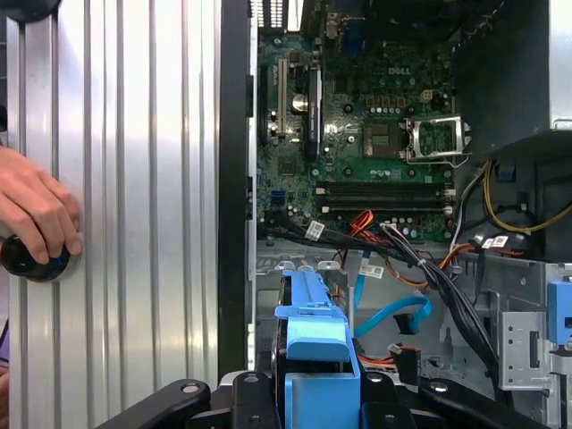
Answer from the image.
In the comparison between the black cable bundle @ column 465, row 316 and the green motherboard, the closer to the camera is the black cable bundle.
